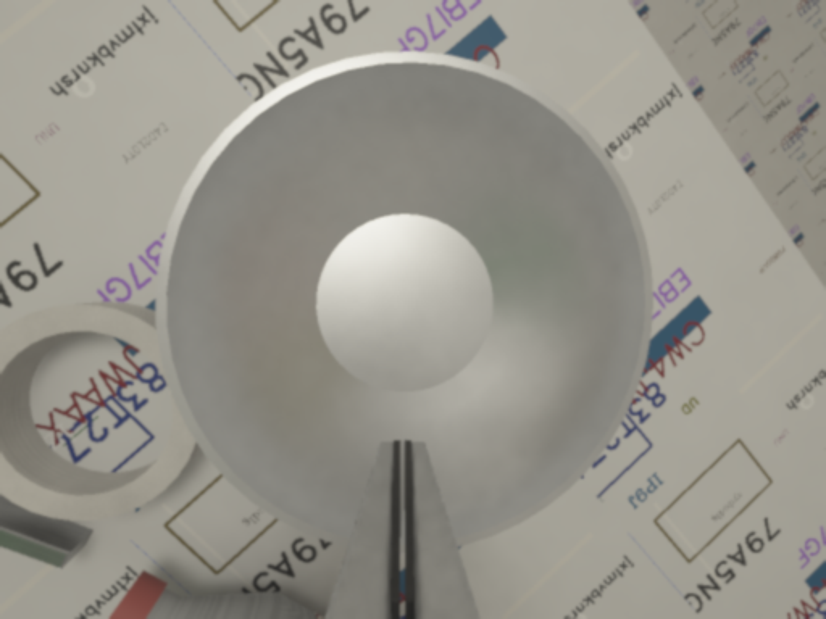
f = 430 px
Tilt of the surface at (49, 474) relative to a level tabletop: 90 degrees
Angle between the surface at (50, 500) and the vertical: 89 degrees
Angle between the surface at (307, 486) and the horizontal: 58 degrees
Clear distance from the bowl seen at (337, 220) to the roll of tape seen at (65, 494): 2.2cm
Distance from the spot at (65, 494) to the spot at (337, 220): 17.8cm
